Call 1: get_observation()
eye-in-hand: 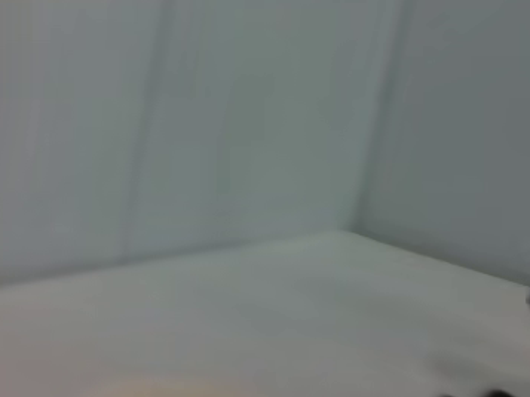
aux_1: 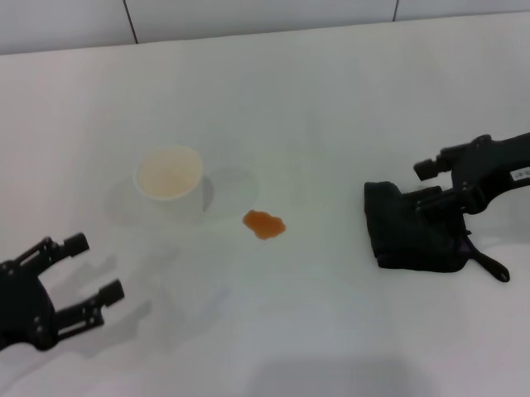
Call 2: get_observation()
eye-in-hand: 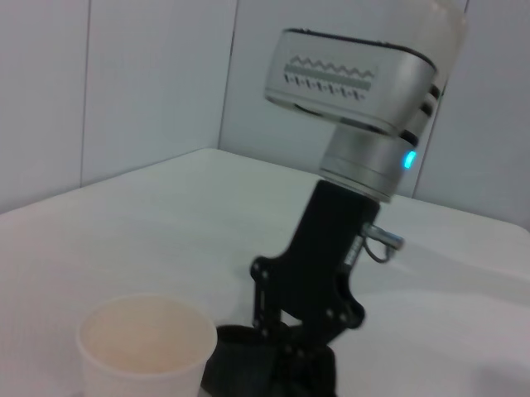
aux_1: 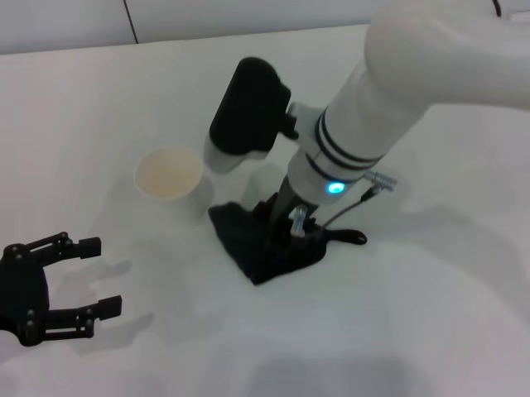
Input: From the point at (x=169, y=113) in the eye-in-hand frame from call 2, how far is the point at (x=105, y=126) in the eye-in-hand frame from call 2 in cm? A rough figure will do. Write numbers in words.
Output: Sixteen centimetres.
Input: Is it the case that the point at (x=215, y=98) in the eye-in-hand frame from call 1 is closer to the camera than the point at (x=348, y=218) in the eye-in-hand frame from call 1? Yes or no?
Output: Yes.
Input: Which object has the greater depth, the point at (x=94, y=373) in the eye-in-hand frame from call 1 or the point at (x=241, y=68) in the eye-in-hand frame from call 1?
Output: The point at (x=241, y=68) in the eye-in-hand frame from call 1.
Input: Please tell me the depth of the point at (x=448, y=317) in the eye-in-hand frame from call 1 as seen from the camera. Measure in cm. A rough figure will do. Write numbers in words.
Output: Seventy-seven centimetres.
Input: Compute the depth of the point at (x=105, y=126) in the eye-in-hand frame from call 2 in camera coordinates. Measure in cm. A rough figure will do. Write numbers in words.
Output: Sixty-nine centimetres.
